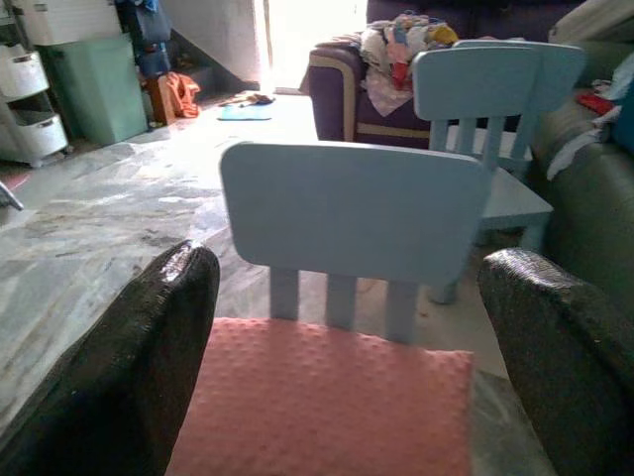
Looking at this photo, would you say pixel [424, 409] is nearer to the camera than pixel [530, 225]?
yes
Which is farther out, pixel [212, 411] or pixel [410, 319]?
I'd go with pixel [410, 319].
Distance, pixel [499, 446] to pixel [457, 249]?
Somewhere around 56.4 centimetres.
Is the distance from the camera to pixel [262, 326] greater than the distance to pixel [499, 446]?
no
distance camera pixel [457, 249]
It's 55.5 centimetres away.
